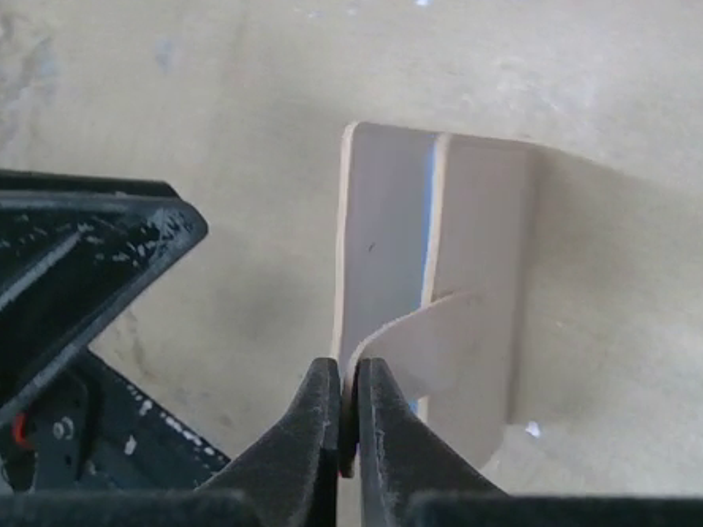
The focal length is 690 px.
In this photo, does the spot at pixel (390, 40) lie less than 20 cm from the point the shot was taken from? No
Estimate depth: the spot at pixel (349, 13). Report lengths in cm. Approximately 28.1 cm
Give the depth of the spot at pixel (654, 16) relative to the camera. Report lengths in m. Approximately 0.213 m
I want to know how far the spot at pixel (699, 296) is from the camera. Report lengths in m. Approximately 0.210 m
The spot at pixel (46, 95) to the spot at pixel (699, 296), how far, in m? Approximately 0.373 m
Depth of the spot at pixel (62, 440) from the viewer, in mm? Approximately 418 mm
